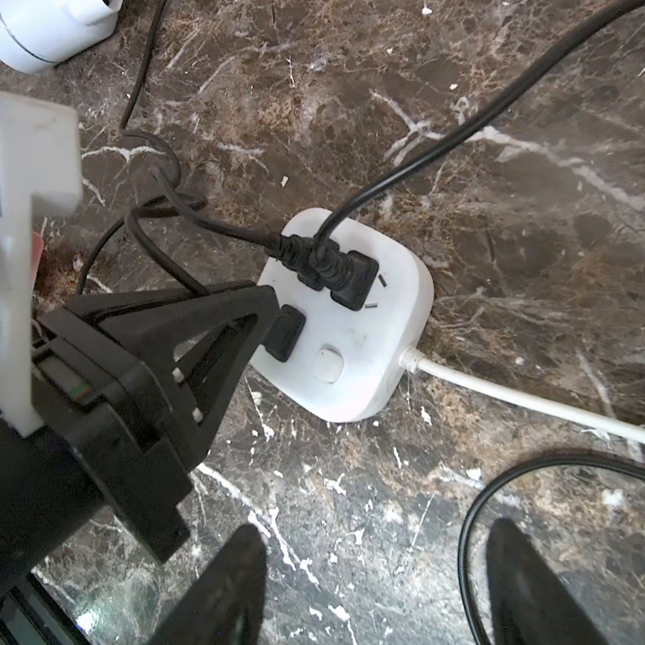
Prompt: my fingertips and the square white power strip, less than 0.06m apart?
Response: No

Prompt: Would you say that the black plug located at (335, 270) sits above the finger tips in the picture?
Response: Yes

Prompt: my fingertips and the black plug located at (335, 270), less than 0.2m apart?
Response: Yes

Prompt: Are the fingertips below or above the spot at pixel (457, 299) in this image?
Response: Below

